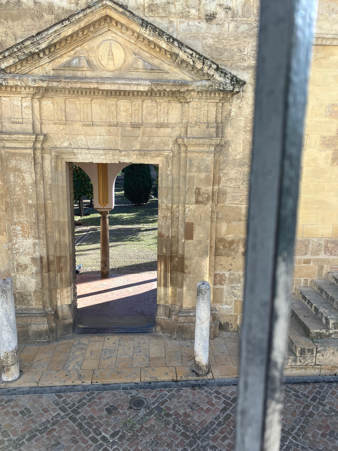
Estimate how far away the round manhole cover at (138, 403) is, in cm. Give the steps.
Opposite edges: (129, 403), (147, 403)
Real size ≈ 26.0 cm
Size in pixels = 147 - 129 = 18 px
Focal length ≈ 360 px
Depth = focal length · real size / size in pixels = 360 · 26.0 / 18 = 520.0 cm
